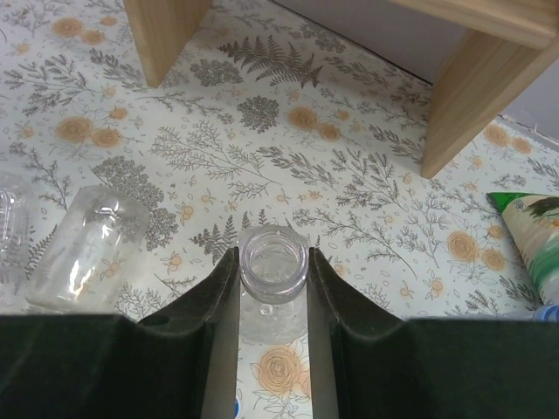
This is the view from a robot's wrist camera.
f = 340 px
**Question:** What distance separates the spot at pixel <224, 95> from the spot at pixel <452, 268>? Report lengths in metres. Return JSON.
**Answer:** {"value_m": 0.365}

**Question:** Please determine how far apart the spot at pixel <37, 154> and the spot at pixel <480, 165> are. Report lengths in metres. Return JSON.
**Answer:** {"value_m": 0.569}

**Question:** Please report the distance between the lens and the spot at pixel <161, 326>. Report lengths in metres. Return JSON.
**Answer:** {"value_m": 0.068}

